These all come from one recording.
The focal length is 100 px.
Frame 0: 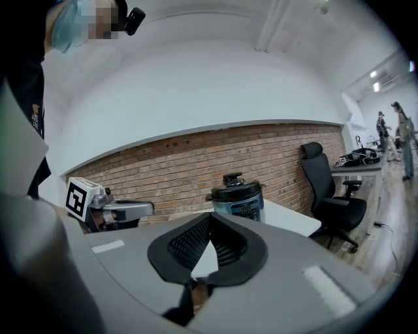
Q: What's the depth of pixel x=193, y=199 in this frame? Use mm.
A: 819
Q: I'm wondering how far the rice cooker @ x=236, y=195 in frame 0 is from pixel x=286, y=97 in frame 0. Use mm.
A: 1269
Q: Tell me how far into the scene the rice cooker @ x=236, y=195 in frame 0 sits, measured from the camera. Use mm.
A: 359
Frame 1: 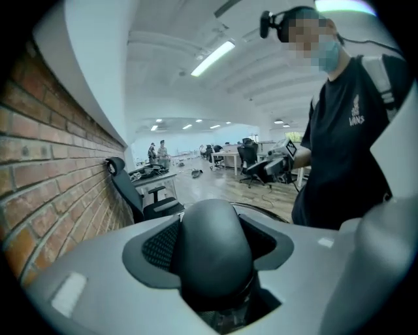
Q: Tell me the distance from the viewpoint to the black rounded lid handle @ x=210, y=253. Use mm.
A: 70
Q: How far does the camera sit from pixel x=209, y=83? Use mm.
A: 2757
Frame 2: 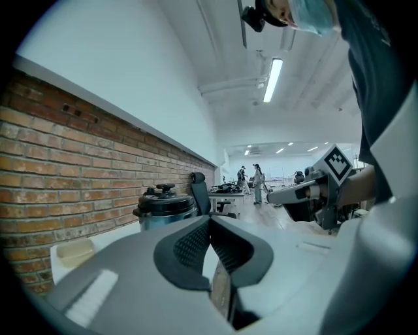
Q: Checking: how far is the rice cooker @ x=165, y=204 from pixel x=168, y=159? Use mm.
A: 781
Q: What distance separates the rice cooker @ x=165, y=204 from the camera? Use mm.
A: 311
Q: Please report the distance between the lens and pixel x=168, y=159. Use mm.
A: 1010
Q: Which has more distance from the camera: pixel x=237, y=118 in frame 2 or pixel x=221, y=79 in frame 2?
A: pixel x=237, y=118 in frame 2
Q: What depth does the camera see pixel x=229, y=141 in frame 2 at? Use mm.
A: 3014
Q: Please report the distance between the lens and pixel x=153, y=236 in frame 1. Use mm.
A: 64
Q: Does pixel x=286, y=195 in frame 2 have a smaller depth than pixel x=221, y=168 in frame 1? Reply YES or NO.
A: YES
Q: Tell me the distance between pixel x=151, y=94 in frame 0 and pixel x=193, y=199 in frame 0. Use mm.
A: 1070
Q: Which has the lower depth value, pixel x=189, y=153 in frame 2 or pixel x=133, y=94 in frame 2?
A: pixel x=133, y=94 in frame 2
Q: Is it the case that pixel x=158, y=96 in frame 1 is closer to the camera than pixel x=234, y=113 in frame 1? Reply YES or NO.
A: YES
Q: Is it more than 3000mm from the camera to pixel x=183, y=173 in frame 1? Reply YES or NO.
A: YES
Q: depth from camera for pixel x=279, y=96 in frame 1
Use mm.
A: 3047
